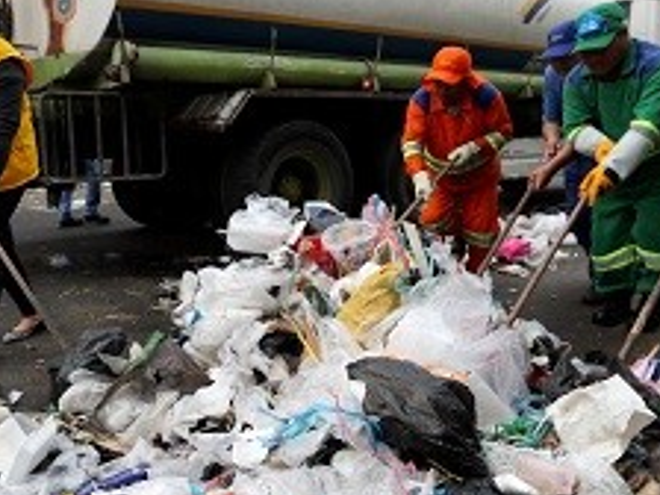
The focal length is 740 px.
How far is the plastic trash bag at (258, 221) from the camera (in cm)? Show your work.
Edge pixels: (226, 223), (302, 223)
True span ≈ 36.8 cm
Span in pixels = 302 - 226 = 76 px
Depth = focal length · true span / span in pixels = 740 · 36.8 / 76 = 358.3 cm
